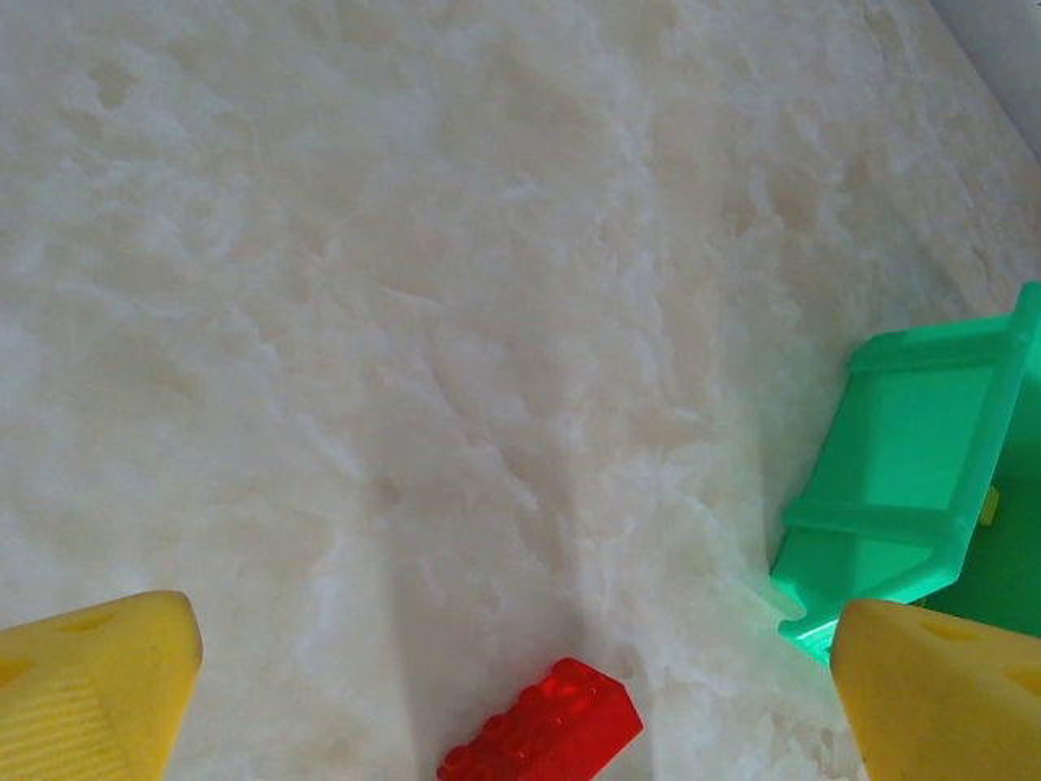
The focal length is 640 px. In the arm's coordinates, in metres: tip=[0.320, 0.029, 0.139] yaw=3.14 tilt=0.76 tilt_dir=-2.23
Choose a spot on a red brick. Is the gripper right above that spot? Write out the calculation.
Red brick: pixel (544, 729)
Where the gripper would land: (313, 544)
Gap right in the picture ~ 0.071 m
Gap up in the picture ~ -0.062 m
Picture right, in the arm's axes = (cos(yaw), sin(yaw)) = (cos(3.14), sin(3.14)) = (-1.000, 0.002)
Picture up, in the arm's axes = (-sin(yaw), cos(yaw)) = (-0.002, -1.000)
Move = gap right * picture right + gap up * picture up = 0.071 * (-1.000, 0.002) + (-0.062) * (-0.002, -1.000) = (-0.071, 0.062) m
New position = tip + move = (0.320, 0.029) + (-0.071, 0.062) = (0.249, 0.091) m
Distance to move = sqrt((-0.071)**2 + 0.062**2) = 0.094 m
Lined up (within 0.02 m)? 0.094 >= 0.02, so no
